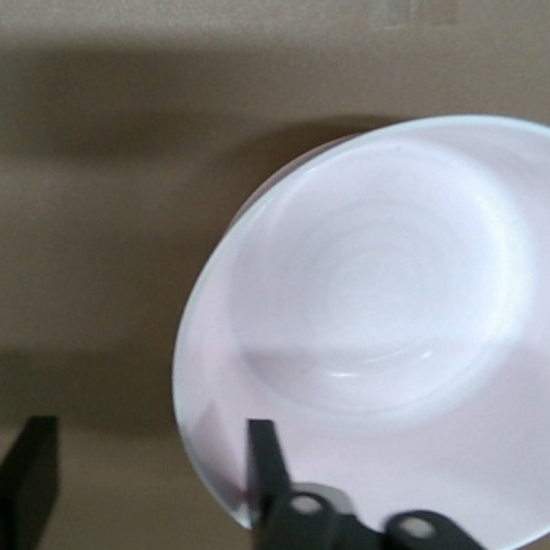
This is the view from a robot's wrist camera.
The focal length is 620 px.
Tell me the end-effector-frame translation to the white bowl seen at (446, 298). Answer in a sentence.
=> Your fingertips get to the white bowl if you move the hand 8.7 cm right, 3.6 cm up and 2.2 cm forward.
